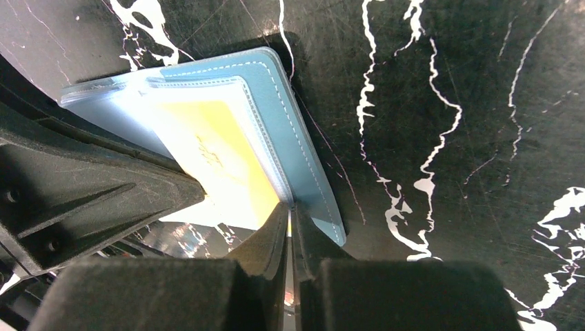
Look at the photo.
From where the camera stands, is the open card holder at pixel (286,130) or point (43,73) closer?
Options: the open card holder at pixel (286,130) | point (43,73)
the open card holder at pixel (286,130)
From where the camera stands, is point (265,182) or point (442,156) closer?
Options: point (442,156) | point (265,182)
point (442,156)
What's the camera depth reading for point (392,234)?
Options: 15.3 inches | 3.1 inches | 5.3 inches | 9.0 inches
5.3 inches
